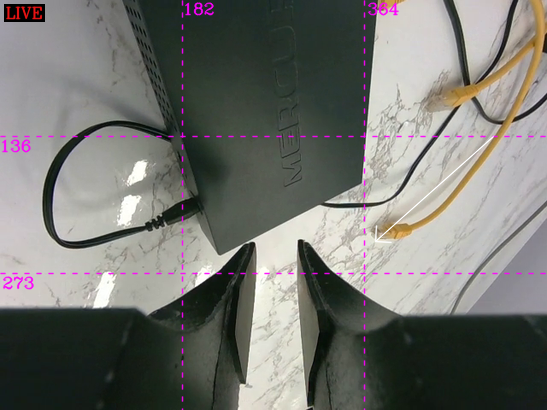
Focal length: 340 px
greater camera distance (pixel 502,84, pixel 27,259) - pixel 502,84
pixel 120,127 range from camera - 14.1 cm
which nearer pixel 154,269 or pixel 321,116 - pixel 321,116
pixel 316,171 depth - 18.1 cm
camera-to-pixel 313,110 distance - 15.8 cm
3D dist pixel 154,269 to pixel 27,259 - 6.2 cm
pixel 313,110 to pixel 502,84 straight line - 23.9 cm
